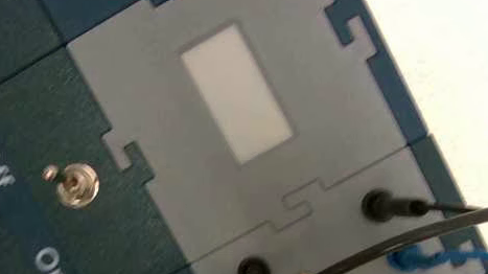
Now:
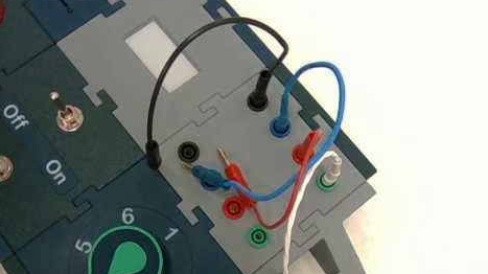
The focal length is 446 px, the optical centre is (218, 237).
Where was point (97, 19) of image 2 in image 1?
[140, 8]
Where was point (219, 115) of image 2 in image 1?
[314, 219]
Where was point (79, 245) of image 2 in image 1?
out of view
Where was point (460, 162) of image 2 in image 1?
out of view
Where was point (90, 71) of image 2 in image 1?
[116, 107]
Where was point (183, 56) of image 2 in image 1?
[273, 102]
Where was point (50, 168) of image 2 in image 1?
[42, 261]
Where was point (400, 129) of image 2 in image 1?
out of view
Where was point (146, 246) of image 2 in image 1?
out of view
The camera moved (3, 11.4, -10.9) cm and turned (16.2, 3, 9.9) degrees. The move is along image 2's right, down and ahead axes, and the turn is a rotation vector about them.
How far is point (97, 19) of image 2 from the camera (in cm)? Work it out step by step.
In image 1: (140, 8)
Lens distortion: small
With the camera's turn undone = (140, 8) rotated by (-16.2, -3, -9.9) degrees = (99, 165)
Disparity in y = 165 - 19 = 146 px
Pixels from centre = 165 - 237 = -72 px
Depth = (focal length × move down - pixels from centre × move ahead) / disparity = (446 × 11.4 - (-72) × (-10.9)) / 146 = (5084.4 - 784.8) / 146 = 4299.6 / 146 = 29.4 cm
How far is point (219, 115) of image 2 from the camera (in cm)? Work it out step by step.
In image 1: (314, 219)
Lens distortion: small
With the camera's turn undone = (314, 219) rotated by (-16.2, -3, -9.9) degrees = (298, 331)
Disparity in y = 331 - 115 = 216 px
Pixels from centre = 331 - 237 = 94 px
Depth = (focal length × move down - pixels from centre × move ahead) / disparity = (446 × 11.4 - 94 × (-10.9)) / 216 = (5084.4 - (-1024.6)) / 216 = 6109 / 216 = 28.3 cm
